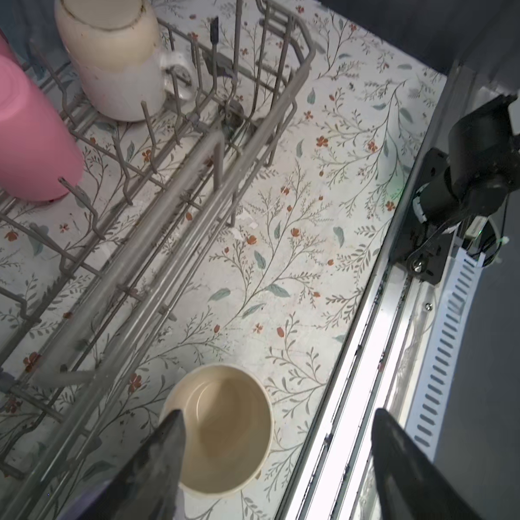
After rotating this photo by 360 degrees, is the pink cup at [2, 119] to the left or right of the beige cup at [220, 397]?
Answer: left
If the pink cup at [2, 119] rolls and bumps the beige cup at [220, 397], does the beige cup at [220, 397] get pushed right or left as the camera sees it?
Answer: right
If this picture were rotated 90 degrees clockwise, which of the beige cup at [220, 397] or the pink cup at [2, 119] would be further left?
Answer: the beige cup
